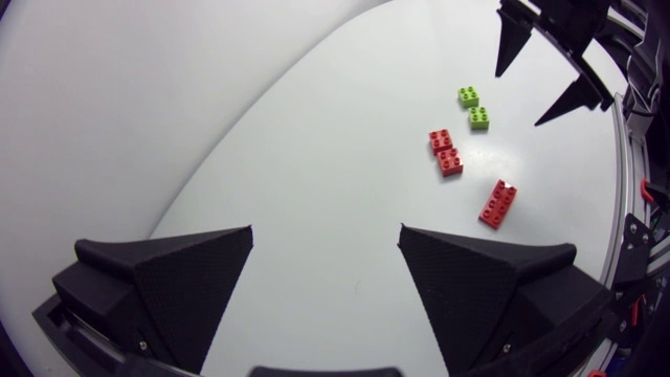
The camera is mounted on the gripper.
Question: I need to know which of the spot at column 325, row 289 and the spot at column 233, row 129 is farther from the camera. Format: JSON
Answer: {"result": "spot at column 233, row 129"}

Question: farther from camera: the spot at column 263, row 105 than the spot at column 439, row 142? Format: JSON
Answer: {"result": true}

Question: What is the distance between the camera and the spot at column 293, row 190? (in cm) Format: JSON
Answer: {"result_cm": 41.6}

